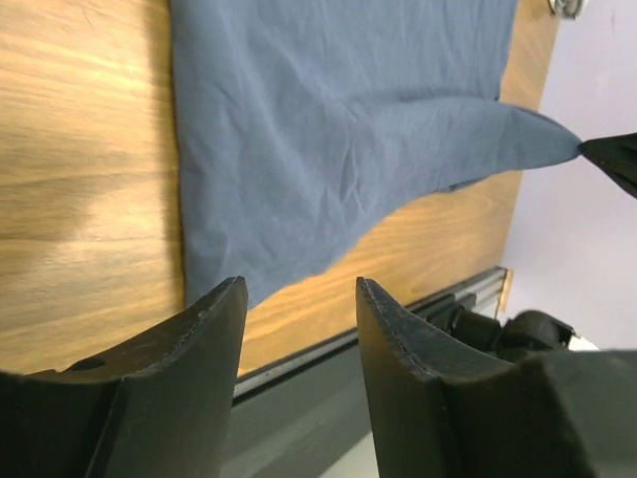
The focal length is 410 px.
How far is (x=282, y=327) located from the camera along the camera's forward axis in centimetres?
28.4

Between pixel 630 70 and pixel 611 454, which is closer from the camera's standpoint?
pixel 611 454

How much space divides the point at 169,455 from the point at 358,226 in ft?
0.88

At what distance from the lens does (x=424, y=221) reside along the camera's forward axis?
440 millimetres

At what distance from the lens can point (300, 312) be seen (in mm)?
297

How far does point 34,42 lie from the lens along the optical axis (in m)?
0.13

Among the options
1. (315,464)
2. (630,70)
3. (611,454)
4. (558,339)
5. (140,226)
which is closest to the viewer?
(611,454)

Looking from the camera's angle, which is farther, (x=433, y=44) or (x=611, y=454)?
(x=433, y=44)

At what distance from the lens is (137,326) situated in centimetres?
19.3

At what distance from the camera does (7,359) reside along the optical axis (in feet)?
0.50

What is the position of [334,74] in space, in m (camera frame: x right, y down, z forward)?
(0.010, -0.104, 0.260)

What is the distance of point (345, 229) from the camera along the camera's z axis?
0.31 meters

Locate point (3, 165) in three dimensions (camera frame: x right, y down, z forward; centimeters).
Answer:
(-10.6, -2.5, 13.6)

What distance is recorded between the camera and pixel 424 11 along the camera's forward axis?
0.33m

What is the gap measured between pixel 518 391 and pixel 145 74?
176 millimetres

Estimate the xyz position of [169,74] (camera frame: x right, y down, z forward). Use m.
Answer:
(-0.064, -0.070, 0.174)

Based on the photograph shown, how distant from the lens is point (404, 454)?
72 mm

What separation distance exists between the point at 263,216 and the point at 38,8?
5.35 inches

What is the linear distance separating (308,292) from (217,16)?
0.18m

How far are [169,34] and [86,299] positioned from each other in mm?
116

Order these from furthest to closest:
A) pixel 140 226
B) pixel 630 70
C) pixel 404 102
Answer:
pixel 630 70
pixel 404 102
pixel 140 226

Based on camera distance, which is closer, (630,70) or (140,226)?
(140,226)

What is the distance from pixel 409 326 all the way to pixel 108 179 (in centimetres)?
13.5
